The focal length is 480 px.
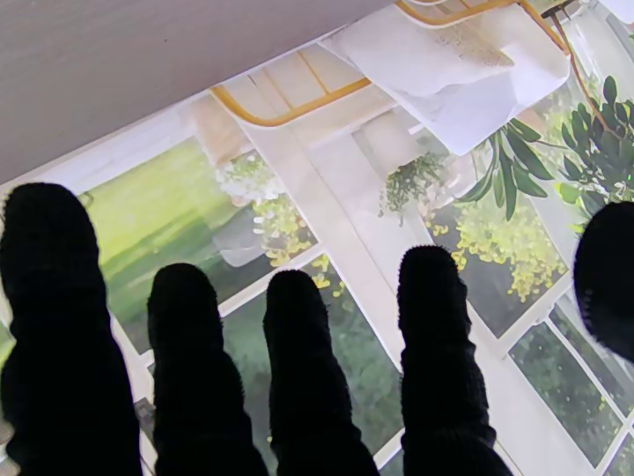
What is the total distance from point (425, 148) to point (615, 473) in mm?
449

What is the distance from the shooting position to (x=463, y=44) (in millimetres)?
649

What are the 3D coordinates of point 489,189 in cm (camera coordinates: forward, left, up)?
(62.4, -22.1, 6.3)

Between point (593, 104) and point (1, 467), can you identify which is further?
point (593, 104)

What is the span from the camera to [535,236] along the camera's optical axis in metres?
0.64

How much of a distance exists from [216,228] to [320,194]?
123 mm

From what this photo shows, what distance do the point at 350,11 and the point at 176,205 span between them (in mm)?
306

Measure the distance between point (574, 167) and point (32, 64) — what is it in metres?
0.69

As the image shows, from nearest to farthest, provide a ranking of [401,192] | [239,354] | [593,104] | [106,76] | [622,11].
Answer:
[106,76]
[239,354]
[401,192]
[593,104]
[622,11]

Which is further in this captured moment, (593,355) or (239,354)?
(593,355)

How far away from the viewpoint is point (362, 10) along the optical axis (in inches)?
23.35

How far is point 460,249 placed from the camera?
59.5 centimetres

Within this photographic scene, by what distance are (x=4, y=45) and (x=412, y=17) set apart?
1.646 ft

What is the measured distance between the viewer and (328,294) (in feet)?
1.70

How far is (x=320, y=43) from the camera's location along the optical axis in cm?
59.3

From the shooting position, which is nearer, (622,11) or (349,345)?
(349,345)

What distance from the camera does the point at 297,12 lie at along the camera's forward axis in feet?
1.61

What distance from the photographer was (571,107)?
0.75 m

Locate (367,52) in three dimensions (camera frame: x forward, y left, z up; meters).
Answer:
(0.605, -0.063, 0.231)

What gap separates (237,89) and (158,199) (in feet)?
0.52

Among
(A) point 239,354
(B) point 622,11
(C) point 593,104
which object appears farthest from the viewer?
(B) point 622,11

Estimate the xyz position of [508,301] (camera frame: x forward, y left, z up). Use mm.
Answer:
(599, -237, -78)

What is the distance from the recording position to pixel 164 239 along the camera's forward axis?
1.615 ft
